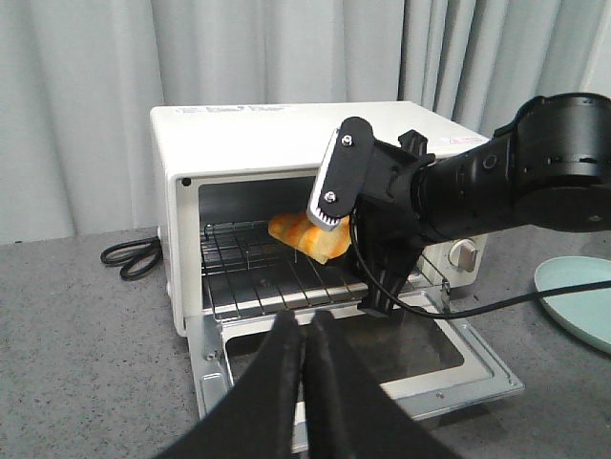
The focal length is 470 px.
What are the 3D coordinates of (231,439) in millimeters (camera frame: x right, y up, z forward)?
(-10, -31, 64)

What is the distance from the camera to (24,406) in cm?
41.4

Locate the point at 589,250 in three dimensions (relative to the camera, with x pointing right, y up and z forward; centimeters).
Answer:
(44.0, -6.1, 73.7)

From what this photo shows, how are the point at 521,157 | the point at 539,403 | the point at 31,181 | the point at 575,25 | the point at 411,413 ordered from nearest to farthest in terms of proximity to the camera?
the point at 521,157 < the point at 411,413 < the point at 539,403 < the point at 31,181 < the point at 575,25

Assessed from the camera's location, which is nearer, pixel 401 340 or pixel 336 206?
pixel 336 206

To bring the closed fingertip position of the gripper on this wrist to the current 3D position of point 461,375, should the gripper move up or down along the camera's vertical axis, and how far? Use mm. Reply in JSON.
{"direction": "down", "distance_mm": 119}

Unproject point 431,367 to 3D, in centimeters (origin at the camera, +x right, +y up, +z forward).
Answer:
(12.9, -16.1, 48.4)

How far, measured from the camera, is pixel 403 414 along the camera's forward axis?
0.07 metres

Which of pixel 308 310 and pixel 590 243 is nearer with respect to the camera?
pixel 308 310

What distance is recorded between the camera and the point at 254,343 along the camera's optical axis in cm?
49.4

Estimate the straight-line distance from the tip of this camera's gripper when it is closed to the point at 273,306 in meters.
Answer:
0.39

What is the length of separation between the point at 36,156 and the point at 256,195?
11.08 inches

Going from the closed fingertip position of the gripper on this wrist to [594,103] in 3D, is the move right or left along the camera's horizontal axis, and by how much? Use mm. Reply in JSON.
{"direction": "right", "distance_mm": 137}

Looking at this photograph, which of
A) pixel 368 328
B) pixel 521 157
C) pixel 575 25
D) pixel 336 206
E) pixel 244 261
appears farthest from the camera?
pixel 575 25

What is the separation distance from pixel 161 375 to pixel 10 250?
320 mm

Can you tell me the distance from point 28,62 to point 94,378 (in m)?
0.38

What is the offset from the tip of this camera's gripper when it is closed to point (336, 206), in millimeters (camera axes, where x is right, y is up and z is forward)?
(19, 36, 176)

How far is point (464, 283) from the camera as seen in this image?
1.885 feet

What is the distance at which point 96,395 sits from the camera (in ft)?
1.41

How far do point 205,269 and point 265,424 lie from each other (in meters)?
0.49

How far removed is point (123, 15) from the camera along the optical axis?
56.4 cm

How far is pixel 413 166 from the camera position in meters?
0.32

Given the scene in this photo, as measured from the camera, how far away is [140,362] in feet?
1.54

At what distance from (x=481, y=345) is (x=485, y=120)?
52.7 cm

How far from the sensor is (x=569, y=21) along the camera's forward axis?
33.29 inches

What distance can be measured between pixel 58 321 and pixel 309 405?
1.673 ft

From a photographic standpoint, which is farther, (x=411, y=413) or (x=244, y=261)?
(x=244, y=261)
